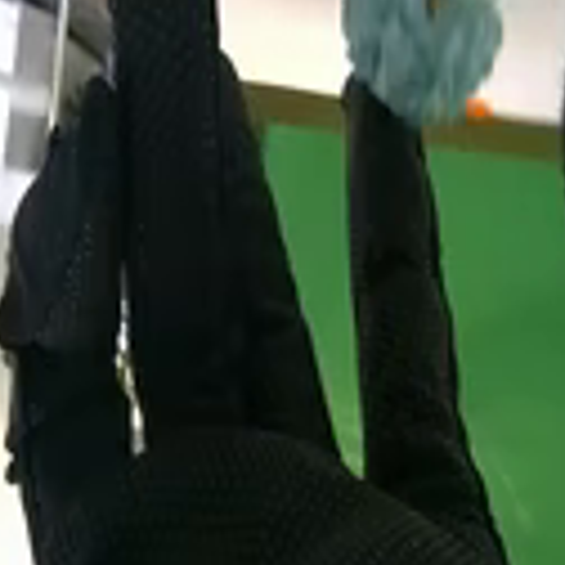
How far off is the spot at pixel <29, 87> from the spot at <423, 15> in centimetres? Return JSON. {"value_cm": 246.2}
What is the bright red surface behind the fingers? It's green, not red; it looks like a flat board or mat.
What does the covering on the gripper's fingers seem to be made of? Dark textured fabric.
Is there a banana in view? No, there isn't one.
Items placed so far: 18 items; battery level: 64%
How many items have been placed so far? 18 items.
